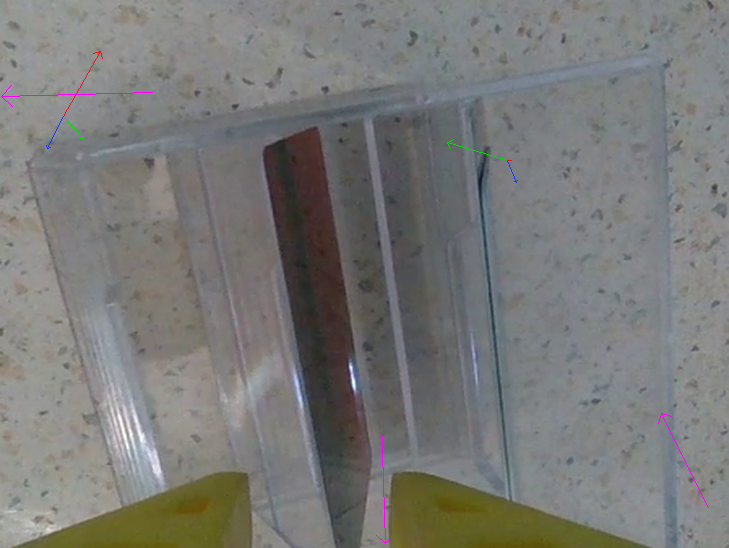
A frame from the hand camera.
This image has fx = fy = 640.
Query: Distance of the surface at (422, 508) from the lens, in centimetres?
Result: 7.8
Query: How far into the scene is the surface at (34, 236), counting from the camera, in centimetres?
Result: 14.6
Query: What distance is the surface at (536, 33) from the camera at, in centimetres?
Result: 17.0
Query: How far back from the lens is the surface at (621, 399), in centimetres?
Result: 20.5
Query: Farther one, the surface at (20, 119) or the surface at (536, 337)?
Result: surface at (536, 337)
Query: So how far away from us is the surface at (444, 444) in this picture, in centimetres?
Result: 19.1
